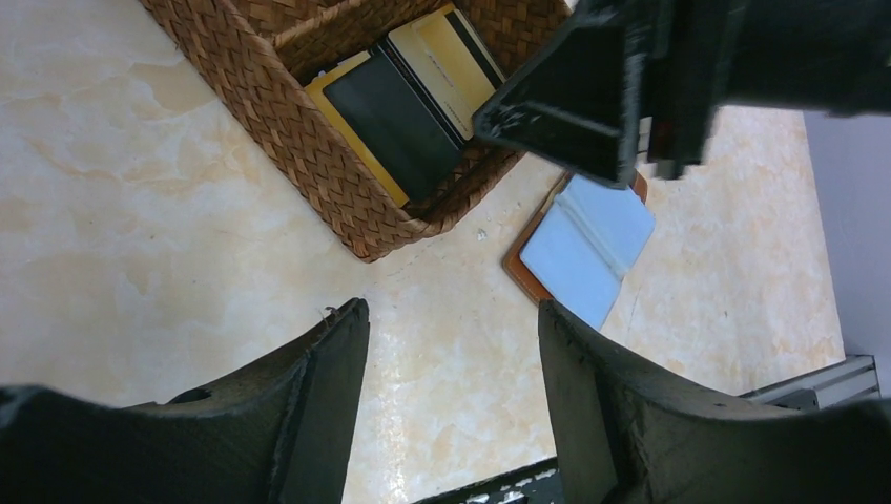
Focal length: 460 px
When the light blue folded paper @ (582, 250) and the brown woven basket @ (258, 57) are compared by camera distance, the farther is the light blue folded paper.
